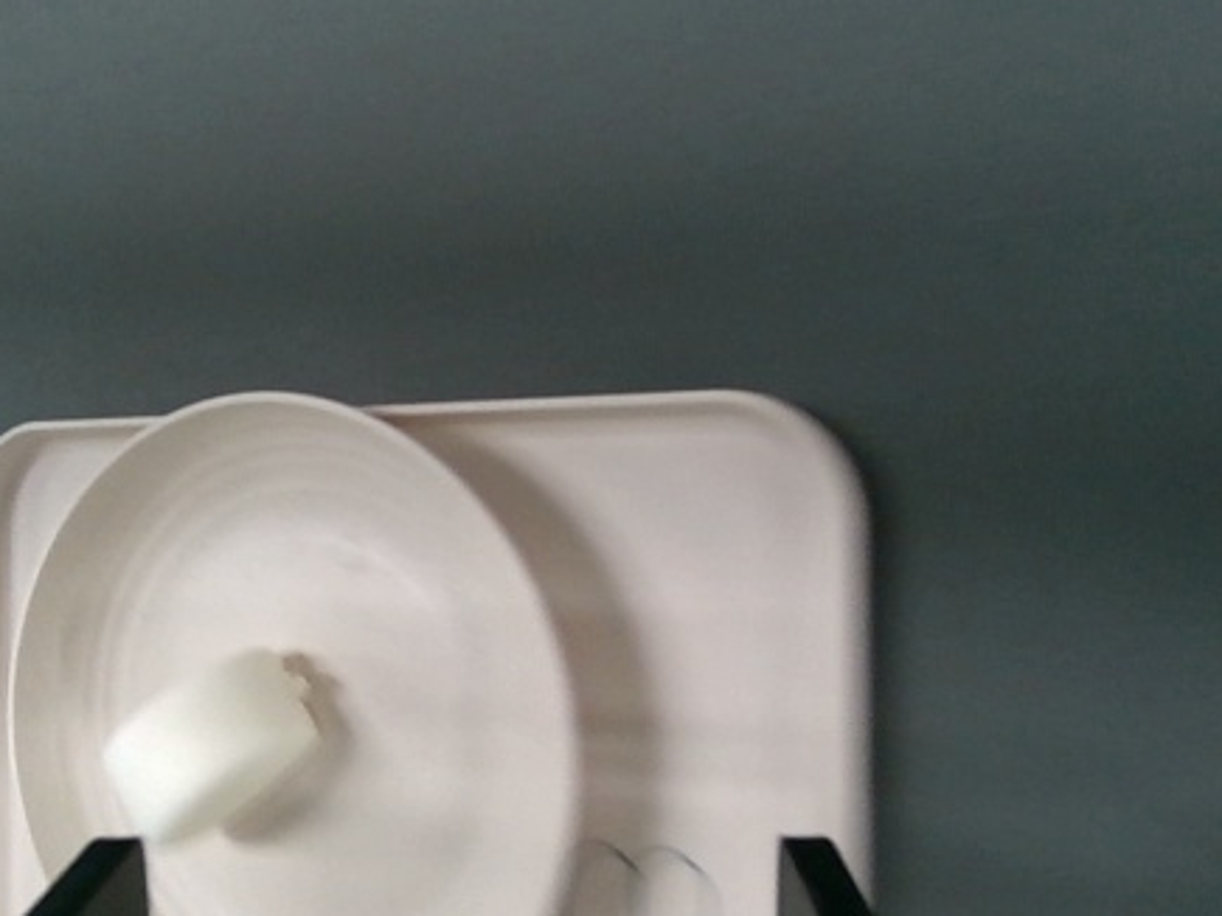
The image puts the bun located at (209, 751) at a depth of 31 cm.
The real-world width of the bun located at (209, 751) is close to 6 cm.
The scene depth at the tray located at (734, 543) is 28 cm.
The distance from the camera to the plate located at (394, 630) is 32 cm.
